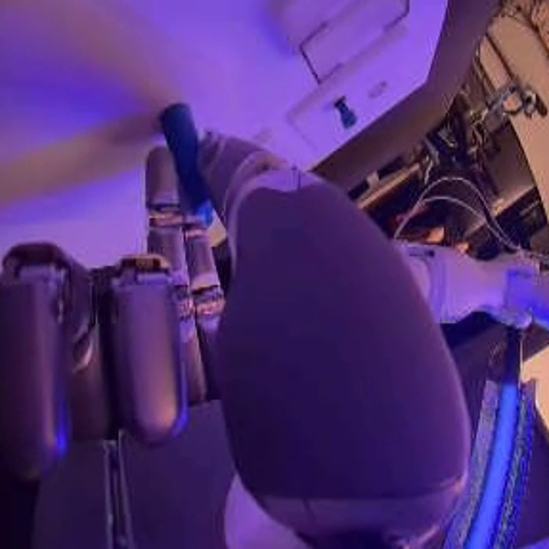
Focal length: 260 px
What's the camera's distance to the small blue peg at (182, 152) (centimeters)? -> 11.3
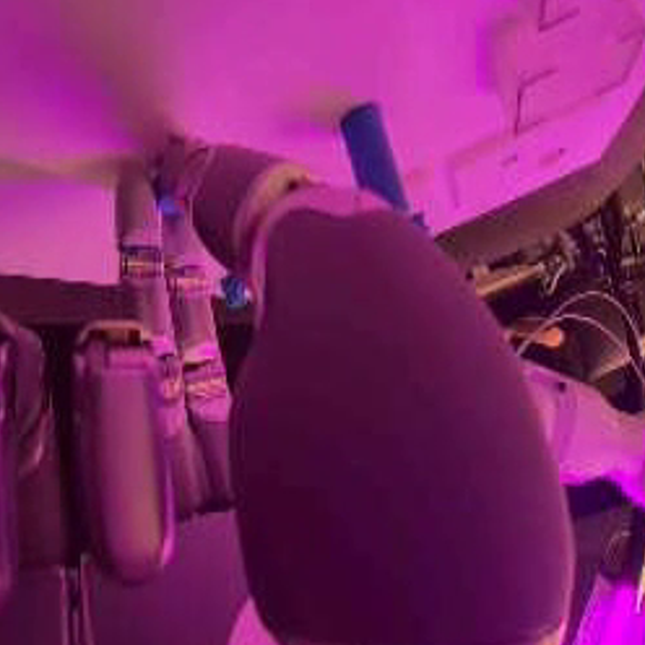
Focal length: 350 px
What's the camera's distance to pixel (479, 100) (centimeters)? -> 15.6
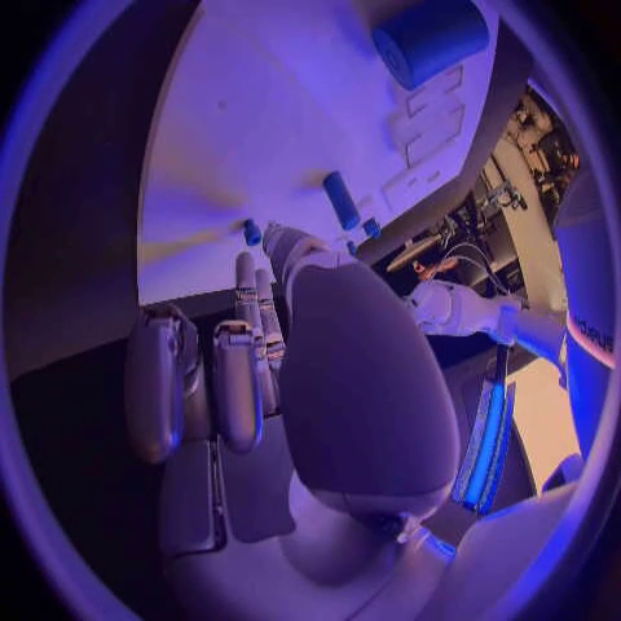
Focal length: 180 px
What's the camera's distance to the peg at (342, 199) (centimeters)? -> 12.1
